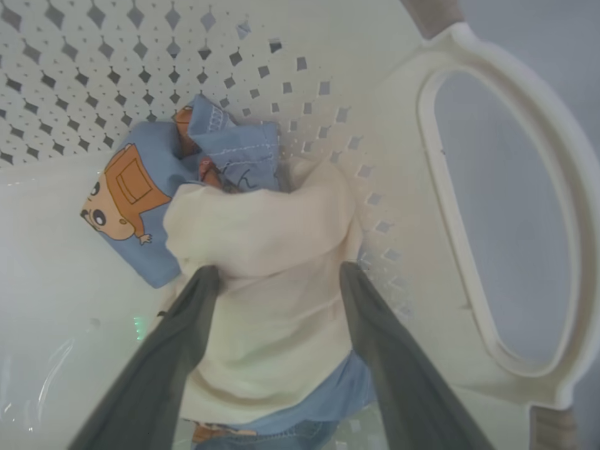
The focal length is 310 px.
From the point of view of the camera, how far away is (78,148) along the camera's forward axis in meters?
0.14

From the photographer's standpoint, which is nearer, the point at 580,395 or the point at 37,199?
the point at 37,199

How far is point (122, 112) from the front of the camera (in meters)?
0.13

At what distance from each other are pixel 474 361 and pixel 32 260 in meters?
0.20

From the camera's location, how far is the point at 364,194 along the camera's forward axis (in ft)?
0.37

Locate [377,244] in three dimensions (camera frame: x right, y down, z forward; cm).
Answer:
(2.9, 0.7, 11.8)

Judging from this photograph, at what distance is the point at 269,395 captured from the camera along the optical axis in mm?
109

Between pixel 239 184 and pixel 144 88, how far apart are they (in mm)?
54

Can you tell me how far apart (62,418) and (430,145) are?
0.20 m

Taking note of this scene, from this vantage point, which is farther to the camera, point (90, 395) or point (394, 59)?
point (90, 395)

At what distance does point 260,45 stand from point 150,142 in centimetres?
6.2

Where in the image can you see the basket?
(12, 94)

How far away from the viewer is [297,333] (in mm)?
104

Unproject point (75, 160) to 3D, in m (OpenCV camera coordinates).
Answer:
(-0.107, -0.031, 0.142)

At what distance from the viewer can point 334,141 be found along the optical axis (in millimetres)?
112

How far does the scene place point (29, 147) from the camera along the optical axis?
0.405ft

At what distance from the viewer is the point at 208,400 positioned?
0.362 ft

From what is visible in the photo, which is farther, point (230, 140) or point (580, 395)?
point (580, 395)
